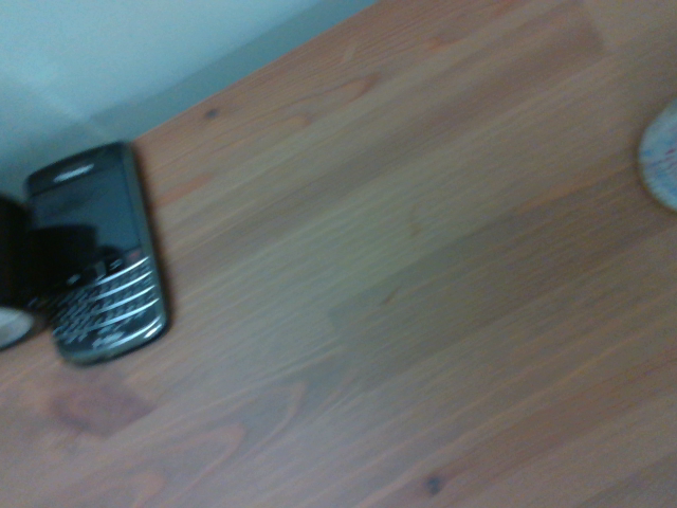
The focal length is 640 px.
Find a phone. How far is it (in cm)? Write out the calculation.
Location: (102, 291)
Edge pixels: (71, 157), (116, 355)
Size in pixels = √((116 − 71)² + (355 − 157)²) = 203 px
True size ≈ 13.2 cm
Depth = focal length × true size ÷ size in pixels = 640 × 13.2 ÷ 203 = 41.6 cm
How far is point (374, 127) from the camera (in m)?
0.39
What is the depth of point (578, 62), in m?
0.38
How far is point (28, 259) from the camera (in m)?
0.39
